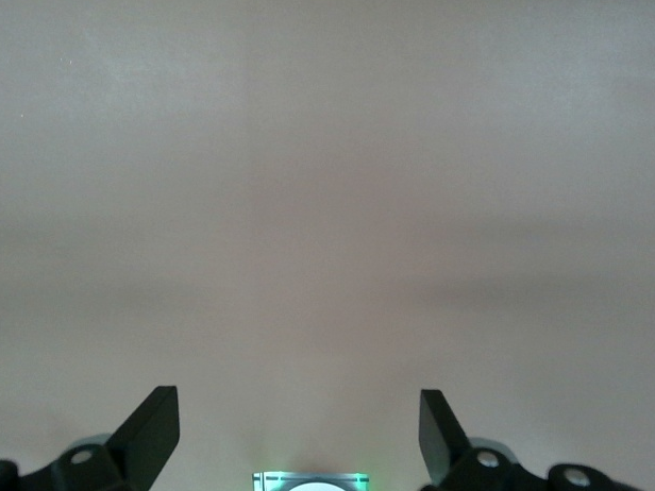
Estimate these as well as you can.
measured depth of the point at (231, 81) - 0.52 meters.
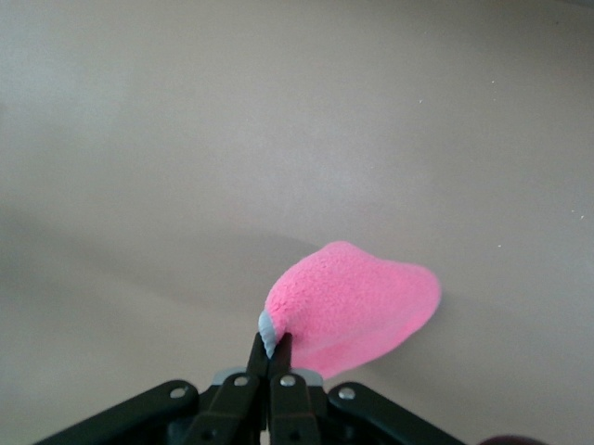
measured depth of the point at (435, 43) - 0.47 meters.
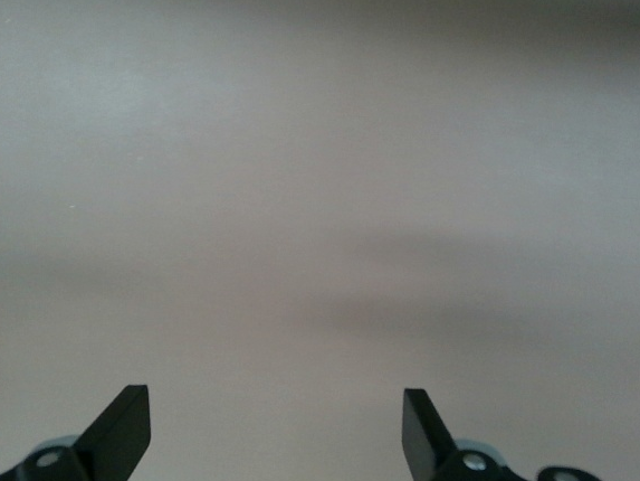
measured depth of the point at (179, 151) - 0.49 meters.
